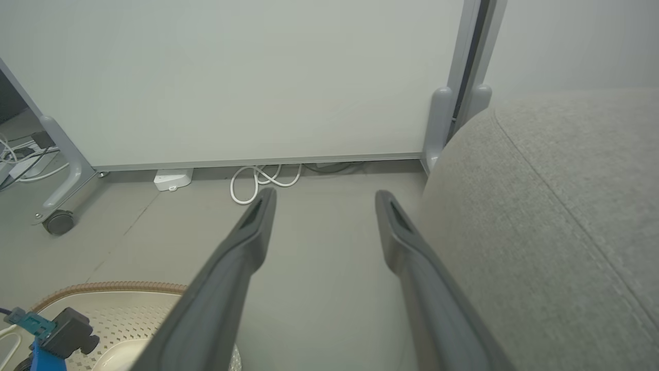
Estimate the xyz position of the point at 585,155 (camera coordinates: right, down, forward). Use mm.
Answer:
(173, -20, 160)

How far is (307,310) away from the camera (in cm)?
43.9

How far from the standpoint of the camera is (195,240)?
57.2cm

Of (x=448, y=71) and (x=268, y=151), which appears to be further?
(x=268, y=151)

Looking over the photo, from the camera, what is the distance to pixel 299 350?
39.3cm

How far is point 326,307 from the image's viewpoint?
0.441m

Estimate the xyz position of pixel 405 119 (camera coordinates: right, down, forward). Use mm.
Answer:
(177, -146, 565)

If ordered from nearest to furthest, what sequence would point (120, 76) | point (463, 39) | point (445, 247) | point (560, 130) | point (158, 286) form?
point (560, 130), point (445, 247), point (158, 286), point (463, 39), point (120, 76)

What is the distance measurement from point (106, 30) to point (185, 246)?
1.510 feet

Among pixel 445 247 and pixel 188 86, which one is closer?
pixel 445 247

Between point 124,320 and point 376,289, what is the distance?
40.8 cm

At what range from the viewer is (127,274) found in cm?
51.6

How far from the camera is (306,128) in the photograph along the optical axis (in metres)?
0.588

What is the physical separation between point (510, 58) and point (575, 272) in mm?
499

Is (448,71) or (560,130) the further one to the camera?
(448,71)

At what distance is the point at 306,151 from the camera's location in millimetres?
633

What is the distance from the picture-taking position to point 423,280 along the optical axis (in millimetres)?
68

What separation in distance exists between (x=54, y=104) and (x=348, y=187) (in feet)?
2.446

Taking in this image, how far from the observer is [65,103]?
56.8 centimetres

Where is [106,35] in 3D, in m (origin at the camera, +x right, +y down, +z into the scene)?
(-0.430, -0.291, 0.467)

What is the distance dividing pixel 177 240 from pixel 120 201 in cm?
28.0

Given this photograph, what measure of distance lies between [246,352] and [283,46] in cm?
53.9

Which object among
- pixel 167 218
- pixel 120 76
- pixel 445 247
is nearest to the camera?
pixel 445 247
